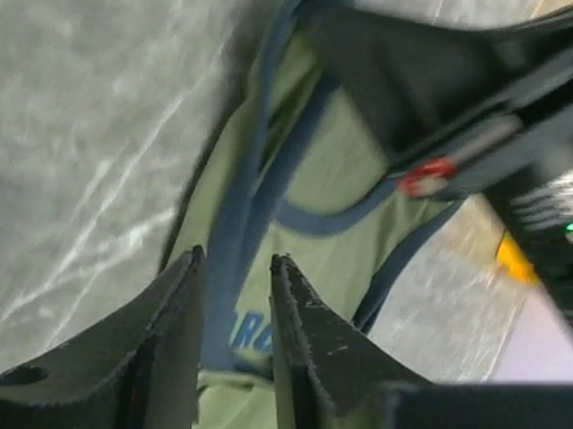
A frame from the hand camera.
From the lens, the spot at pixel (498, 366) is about 87.4 centimeters away.
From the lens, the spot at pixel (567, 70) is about 22.5 centimeters away.
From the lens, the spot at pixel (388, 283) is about 49.6 centimeters away.
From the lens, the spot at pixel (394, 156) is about 25.2 centimeters away.
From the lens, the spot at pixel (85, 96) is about 25.9 centimeters away.
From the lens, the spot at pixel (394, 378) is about 7.9 centimeters away.
